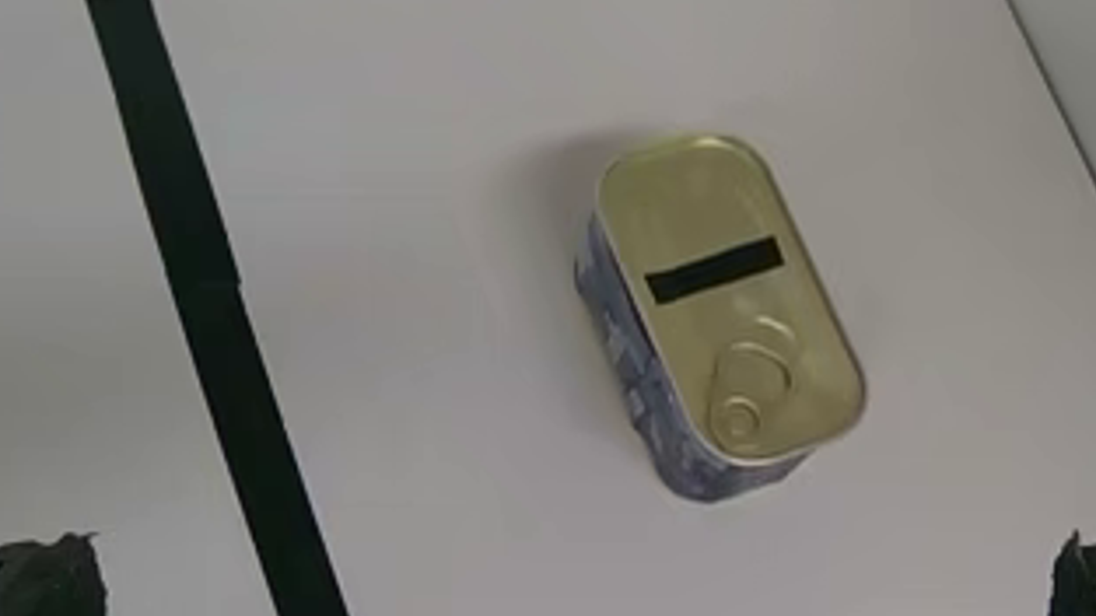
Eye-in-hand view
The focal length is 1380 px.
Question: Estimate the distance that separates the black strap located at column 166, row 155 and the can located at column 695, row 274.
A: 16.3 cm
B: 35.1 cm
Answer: A

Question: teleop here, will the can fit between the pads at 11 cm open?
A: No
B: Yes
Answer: B

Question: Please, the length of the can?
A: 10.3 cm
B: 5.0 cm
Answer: A

